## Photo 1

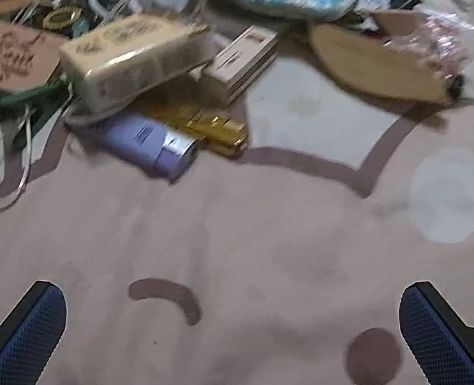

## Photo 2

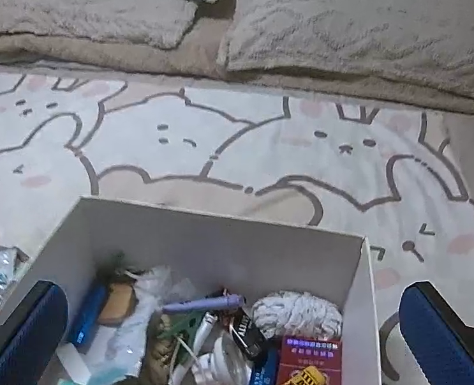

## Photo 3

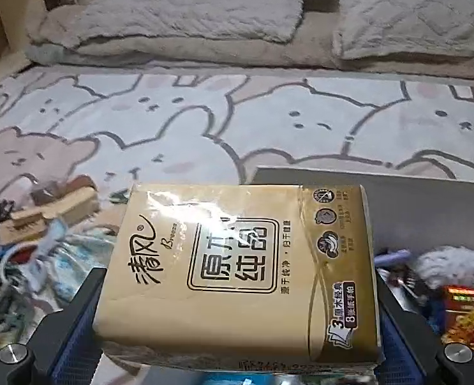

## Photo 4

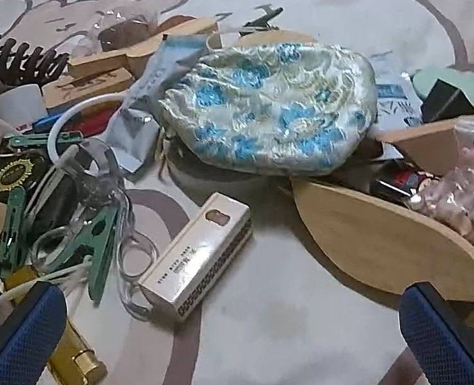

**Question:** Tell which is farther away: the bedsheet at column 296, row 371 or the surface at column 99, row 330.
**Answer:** The surface at column 99, row 330.

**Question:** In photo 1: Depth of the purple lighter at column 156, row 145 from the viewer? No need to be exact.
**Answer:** 188 millimetres.

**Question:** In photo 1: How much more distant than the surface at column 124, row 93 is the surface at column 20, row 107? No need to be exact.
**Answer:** 29 millimetres.

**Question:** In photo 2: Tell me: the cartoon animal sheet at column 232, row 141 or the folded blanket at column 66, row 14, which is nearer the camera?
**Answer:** The cartoon animal sheet.

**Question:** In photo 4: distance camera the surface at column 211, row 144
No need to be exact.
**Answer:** 177 millimetres.

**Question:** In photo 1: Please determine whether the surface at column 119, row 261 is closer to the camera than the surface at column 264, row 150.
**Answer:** Yes.

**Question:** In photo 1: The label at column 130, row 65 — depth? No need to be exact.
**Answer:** 182 millimetres.

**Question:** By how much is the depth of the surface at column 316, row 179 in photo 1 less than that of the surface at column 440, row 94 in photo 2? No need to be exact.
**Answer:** 569 millimetres.

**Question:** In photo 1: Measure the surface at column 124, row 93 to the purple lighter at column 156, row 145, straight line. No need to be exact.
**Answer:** 30 millimetres.

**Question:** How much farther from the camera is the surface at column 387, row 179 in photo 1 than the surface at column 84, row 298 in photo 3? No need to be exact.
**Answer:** 91 millimetres.

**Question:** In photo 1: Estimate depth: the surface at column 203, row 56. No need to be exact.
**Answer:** 205 millimetres.

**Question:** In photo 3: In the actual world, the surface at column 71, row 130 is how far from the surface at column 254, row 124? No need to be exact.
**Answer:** 389 millimetres.

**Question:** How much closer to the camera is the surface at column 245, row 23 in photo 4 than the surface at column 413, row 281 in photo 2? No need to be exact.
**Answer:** 87 millimetres.

